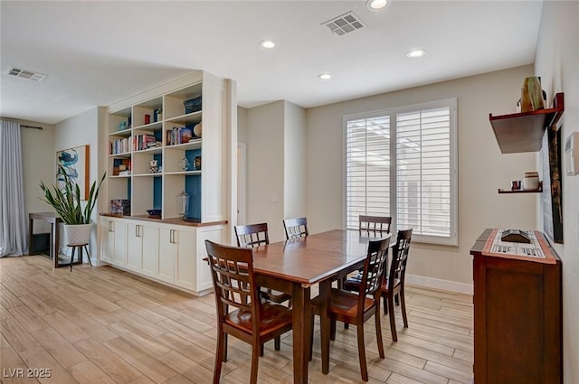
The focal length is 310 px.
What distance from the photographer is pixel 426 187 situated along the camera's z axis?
4.00 metres

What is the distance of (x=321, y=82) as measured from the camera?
4.00 meters

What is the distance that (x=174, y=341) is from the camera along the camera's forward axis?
260cm

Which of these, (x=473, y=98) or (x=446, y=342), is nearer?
(x=446, y=342)

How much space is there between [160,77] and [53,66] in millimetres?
1114

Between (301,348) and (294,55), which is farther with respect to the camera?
(294,55)

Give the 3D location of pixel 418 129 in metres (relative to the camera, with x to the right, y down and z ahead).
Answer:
(1.71, -0.83, 4.06)

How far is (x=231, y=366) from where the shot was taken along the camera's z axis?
7.30ft

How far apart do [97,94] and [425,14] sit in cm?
439

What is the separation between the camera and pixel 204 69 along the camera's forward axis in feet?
11.7

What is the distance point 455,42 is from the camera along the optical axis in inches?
113

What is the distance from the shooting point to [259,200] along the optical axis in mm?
5133

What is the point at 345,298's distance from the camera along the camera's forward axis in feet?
7.64

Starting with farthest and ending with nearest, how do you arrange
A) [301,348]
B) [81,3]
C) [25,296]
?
[25,296] > [81,3] > [301,348]

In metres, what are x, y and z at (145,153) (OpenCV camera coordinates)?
(-2.21, -0.60, 4.69)

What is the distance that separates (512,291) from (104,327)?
3.24 metres

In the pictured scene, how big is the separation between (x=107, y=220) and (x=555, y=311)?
556cm

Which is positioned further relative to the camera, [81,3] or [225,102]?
[225,102]

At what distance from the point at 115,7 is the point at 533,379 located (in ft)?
11.7

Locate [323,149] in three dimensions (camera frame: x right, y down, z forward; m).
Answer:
(0.56, -0.70, 5.03)

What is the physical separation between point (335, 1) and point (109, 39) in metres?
2.08

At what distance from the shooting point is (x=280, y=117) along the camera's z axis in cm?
486

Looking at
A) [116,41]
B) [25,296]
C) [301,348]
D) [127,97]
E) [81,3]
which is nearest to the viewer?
[301,348]
